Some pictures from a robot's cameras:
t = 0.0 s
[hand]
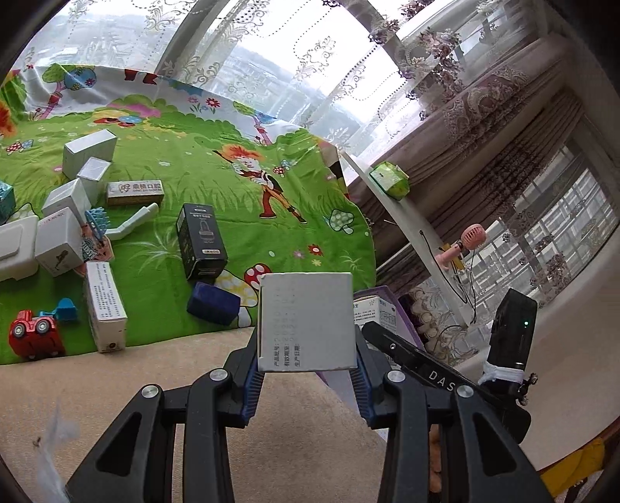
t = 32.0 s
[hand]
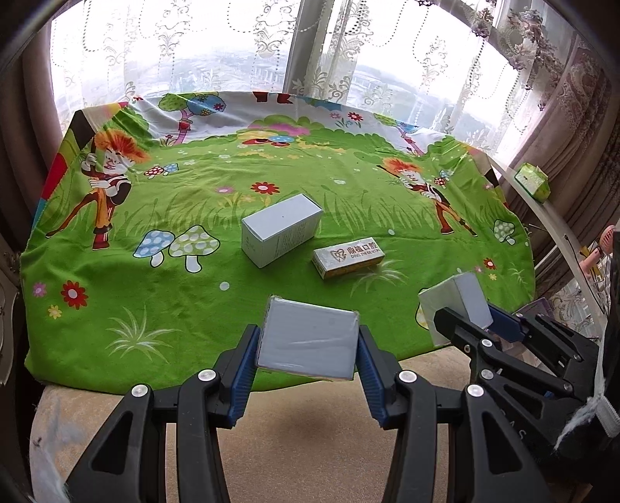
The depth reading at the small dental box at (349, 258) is 250 millimeters.
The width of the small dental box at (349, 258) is 34 millimeters.
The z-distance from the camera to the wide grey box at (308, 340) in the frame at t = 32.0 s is 100 millimeters.
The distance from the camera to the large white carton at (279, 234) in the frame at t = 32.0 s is 222 millimeters.
